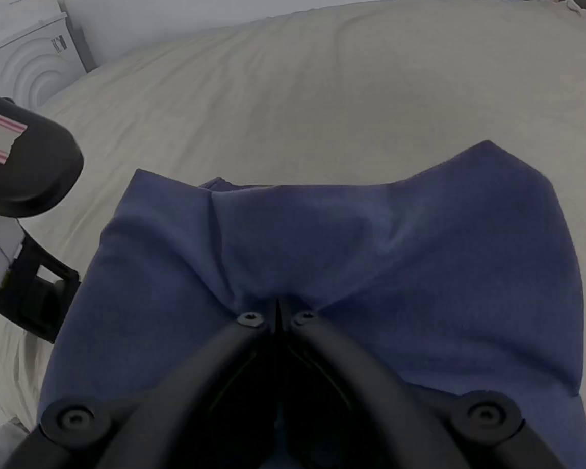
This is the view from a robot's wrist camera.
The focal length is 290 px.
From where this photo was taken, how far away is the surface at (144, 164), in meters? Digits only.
0.248
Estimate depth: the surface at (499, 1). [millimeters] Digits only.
556
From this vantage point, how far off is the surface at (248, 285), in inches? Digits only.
5.4
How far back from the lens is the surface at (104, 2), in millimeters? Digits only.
838
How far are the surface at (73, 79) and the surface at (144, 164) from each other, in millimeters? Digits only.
1265
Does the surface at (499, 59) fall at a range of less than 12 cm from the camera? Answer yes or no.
No.
